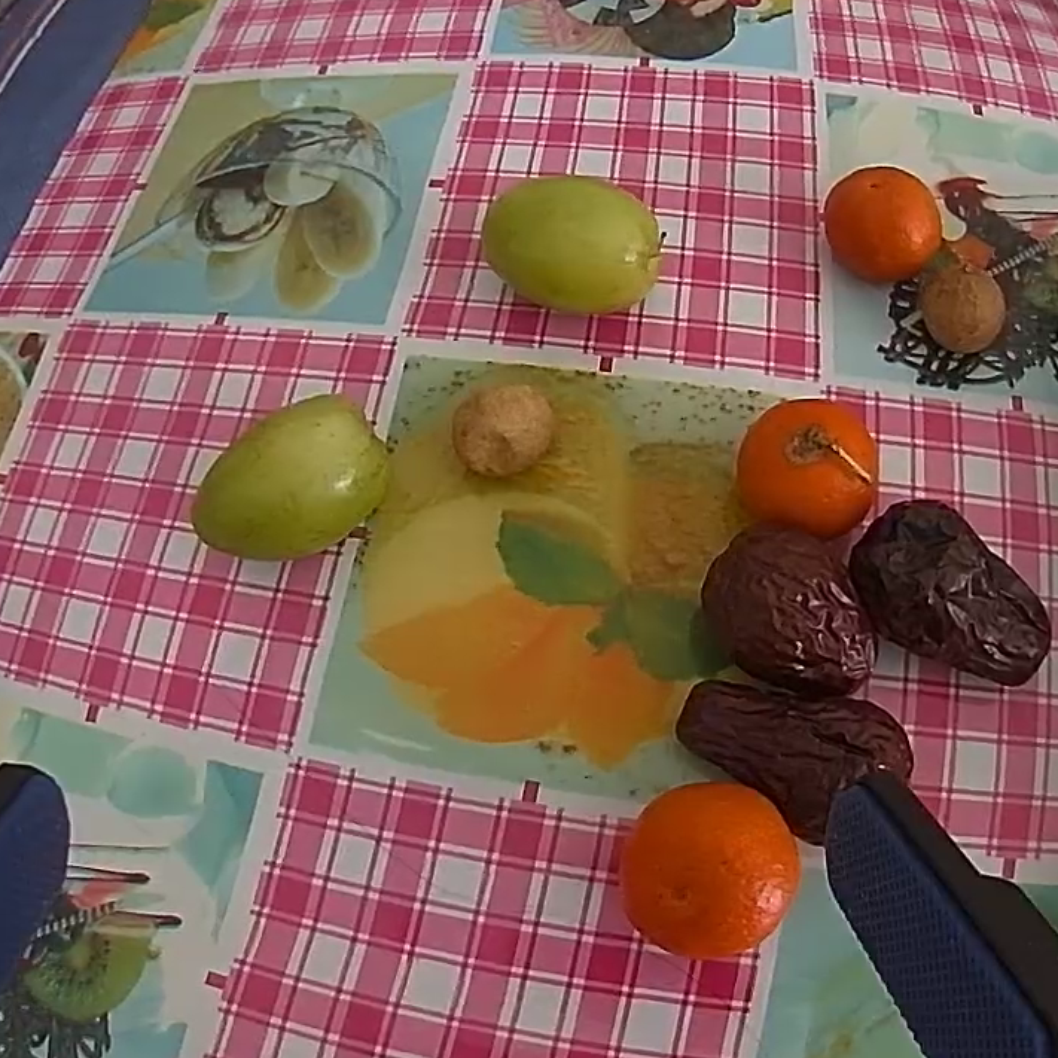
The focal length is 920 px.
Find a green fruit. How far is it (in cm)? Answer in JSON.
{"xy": [576, 246], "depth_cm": 23.6}
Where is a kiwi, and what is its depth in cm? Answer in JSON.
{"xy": [97, 964], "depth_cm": 20.5}
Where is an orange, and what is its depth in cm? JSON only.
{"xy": [709, 857], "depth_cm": 17.0}
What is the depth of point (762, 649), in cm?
19.5
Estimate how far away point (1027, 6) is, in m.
0.28
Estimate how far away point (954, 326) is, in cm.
22.2
